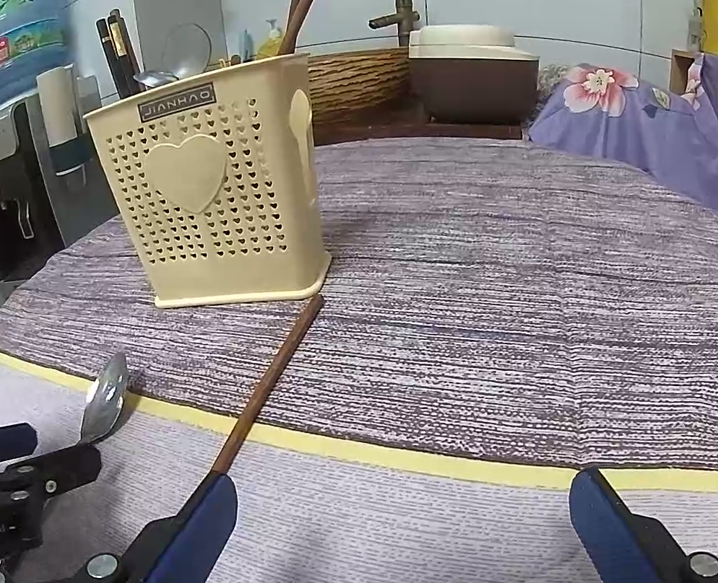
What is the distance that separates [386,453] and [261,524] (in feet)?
0.199

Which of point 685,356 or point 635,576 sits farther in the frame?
point 685,356

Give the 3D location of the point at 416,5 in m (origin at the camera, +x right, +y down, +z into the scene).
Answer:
(0.131, -0.781, 1.012)

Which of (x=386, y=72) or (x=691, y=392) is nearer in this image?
(x=691, y=392)

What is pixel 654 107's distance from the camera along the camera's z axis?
2.009 feet

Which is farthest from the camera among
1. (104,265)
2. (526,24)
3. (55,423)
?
(526,24)

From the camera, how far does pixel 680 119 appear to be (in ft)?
2.026

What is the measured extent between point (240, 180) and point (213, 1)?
1.184 meters

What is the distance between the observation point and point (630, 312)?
233 millimetres

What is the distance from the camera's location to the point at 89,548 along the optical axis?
0.146 m

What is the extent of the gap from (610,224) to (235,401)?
32.6 cm

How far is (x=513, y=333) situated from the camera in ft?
0.761

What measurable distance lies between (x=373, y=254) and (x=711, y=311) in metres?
0.241

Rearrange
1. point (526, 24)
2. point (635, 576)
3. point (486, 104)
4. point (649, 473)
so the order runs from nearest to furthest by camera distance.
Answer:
point (635, 576), point (649, 473), point (486, 104), point (526, 24)

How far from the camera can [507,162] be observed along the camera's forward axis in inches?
19.29

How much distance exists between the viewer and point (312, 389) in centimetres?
21.8

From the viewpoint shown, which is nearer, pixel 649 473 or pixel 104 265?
pixel 649 473

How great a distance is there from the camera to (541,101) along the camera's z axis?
2.408ft

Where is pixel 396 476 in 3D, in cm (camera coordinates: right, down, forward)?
(1.4, 7.4, 16.8)

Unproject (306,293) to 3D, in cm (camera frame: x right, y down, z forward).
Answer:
(-3.4, 0.1, 29.0)

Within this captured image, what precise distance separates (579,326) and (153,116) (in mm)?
276

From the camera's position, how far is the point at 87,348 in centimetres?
28.3

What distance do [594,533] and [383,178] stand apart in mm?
437
